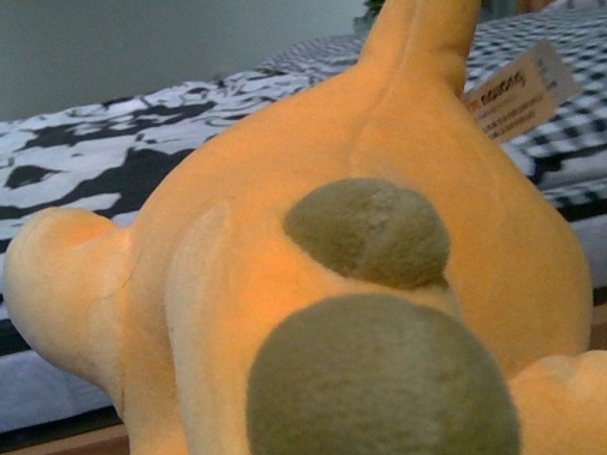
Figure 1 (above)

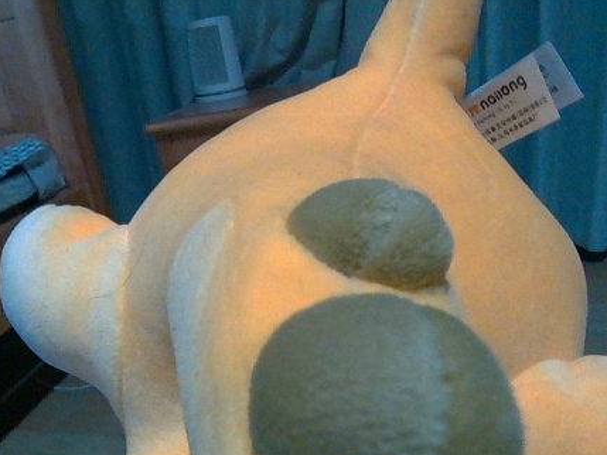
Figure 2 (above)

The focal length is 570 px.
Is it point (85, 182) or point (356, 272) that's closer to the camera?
point (356, 272)

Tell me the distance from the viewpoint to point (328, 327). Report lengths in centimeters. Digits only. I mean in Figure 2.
5.2

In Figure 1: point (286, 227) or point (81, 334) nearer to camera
point (286, 227)

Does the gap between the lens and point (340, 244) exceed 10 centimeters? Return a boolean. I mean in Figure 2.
False

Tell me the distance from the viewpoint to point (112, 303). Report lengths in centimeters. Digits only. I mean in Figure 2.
12.4

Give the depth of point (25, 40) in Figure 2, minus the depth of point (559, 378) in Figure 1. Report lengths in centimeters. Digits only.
85.8

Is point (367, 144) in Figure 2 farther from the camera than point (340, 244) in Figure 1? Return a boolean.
True

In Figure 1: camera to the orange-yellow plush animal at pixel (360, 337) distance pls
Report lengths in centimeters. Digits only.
5.6

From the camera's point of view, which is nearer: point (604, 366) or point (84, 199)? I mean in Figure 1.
point (604, 366)

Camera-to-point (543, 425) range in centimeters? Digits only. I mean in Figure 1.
11.0

